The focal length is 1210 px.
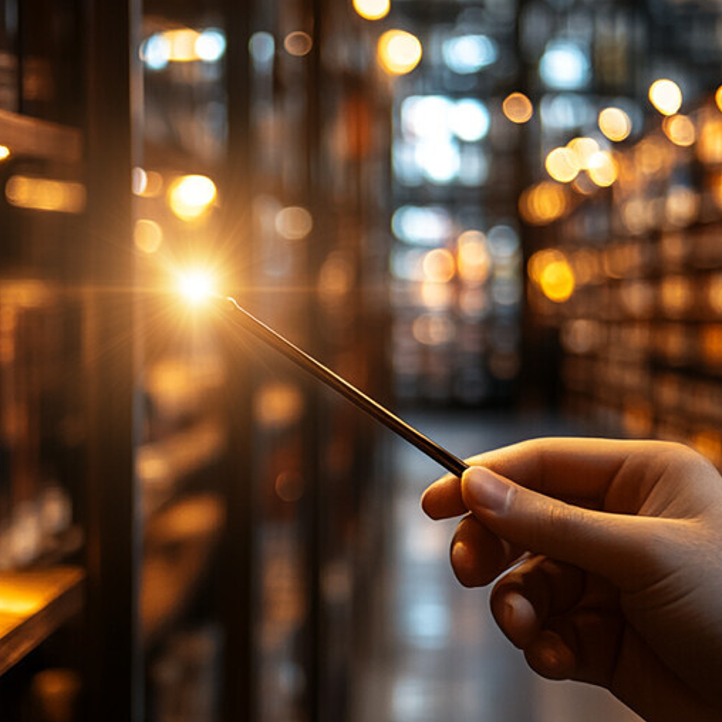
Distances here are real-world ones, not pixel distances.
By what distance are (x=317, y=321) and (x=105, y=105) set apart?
80.0 inches

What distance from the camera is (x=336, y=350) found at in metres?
4.71

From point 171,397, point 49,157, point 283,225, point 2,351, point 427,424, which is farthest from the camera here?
point 427,424

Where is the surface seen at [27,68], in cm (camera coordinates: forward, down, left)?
(119, -29, 33)

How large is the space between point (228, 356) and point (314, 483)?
1.42 m

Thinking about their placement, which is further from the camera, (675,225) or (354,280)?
(675,225)

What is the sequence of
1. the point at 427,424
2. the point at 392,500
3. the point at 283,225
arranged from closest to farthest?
the point at 283,225 < the point at 392,500 < the point at 427,424

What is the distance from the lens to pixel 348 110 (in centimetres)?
548

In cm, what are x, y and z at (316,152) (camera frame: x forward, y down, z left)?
(311, -54, 12)

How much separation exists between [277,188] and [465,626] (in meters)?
3.62

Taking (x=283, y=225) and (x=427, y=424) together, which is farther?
(x=427, y=424)

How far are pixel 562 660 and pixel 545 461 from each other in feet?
0.62

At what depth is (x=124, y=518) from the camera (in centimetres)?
127

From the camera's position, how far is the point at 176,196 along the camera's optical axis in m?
2.75

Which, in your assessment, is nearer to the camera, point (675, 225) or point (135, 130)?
point (135, 130)

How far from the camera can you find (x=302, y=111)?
11.0ft

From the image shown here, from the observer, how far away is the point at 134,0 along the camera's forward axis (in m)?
1.28

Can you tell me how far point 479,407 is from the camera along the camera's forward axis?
51.9ft

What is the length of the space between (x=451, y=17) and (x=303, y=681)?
1317 cm

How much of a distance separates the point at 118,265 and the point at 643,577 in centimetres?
60

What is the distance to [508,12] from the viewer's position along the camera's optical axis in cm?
1528

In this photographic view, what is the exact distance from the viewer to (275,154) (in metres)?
2.95

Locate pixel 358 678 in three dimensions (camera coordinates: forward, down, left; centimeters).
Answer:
(503, 131, 1)
